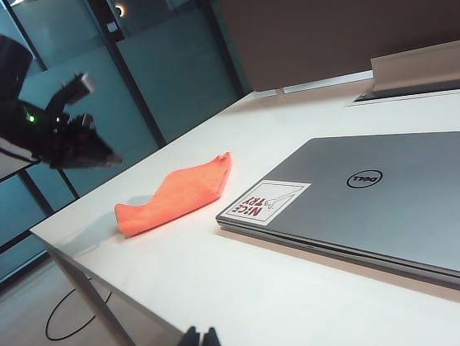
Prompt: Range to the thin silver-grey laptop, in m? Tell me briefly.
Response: Maybe 0.365 m.

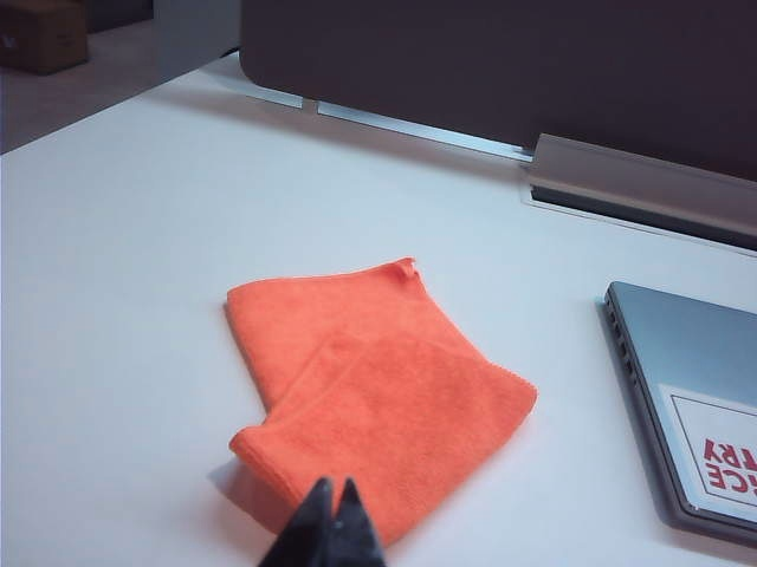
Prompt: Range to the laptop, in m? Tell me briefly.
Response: Maybe 0.400 m.

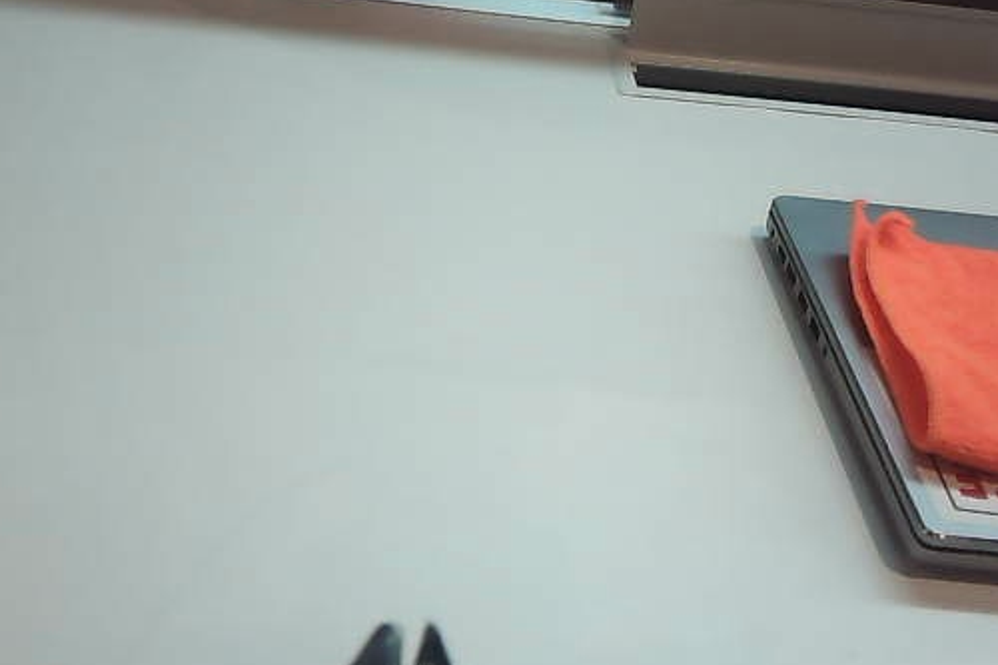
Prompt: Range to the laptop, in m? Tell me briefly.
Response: Maybe 0.285 m.

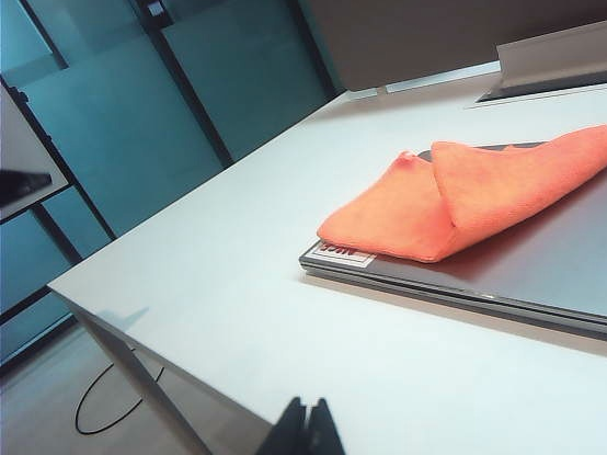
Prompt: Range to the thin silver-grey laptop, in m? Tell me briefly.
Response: Maybe 0.319 m.

